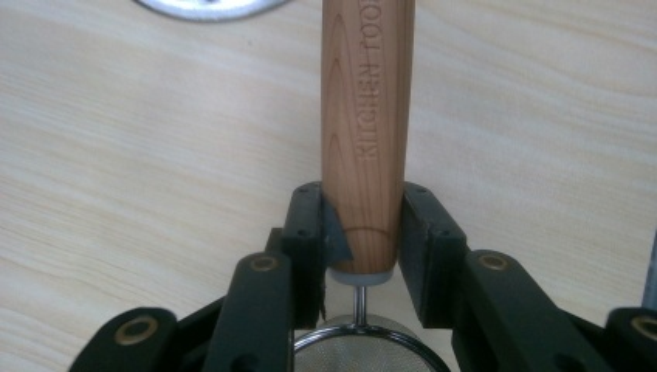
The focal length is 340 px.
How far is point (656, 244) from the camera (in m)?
0.151
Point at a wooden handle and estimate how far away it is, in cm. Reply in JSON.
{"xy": [368, 25], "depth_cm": 8.0}
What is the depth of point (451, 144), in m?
0.158
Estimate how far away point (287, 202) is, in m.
0.160
